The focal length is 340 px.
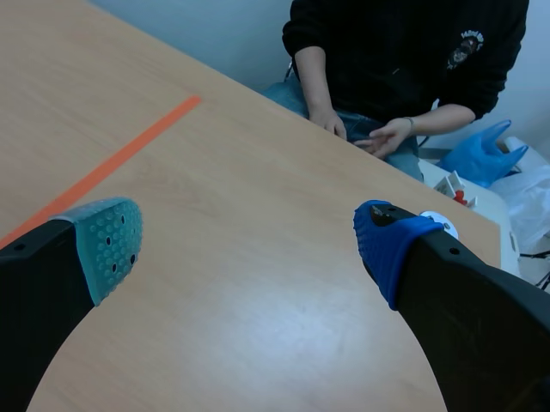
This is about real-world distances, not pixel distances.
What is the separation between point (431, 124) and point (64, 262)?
880 millimetres

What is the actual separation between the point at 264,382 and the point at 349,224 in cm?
26.0

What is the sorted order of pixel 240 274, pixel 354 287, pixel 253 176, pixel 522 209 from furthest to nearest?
pixel 522 209 > pixel 253 176 > pixel 354 287 > pixel 240 274

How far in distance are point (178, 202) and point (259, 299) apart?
6.67 inches

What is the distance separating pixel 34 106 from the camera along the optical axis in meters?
0.476

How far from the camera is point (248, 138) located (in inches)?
22.27

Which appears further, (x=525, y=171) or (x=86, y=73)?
(x=525, y=171)

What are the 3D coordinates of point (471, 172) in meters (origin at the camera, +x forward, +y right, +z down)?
(1.688, 0.966, -0.158)

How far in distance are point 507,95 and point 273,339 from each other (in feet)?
5.905

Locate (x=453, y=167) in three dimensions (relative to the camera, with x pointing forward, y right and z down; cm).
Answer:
(175.2, 90.6, -19.1)

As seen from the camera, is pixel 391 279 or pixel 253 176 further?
pixel 253 176

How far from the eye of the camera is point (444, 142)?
6.229 feet

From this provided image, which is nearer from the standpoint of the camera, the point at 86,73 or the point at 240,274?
the point at 240,274

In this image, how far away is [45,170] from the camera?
0.423 metres

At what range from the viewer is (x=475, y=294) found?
7.2 centimetres

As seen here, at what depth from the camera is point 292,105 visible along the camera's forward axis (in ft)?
2.925

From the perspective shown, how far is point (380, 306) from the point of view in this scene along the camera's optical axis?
44.8cm

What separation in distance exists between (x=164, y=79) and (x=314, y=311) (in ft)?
1.528

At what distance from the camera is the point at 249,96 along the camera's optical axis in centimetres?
63.6

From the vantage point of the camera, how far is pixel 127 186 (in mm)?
444

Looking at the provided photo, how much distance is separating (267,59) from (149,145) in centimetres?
72.2

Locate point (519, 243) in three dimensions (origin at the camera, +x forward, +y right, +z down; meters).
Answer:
(1.611, 1.160, 0.191)

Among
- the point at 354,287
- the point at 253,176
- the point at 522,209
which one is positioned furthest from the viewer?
the point at 522,209
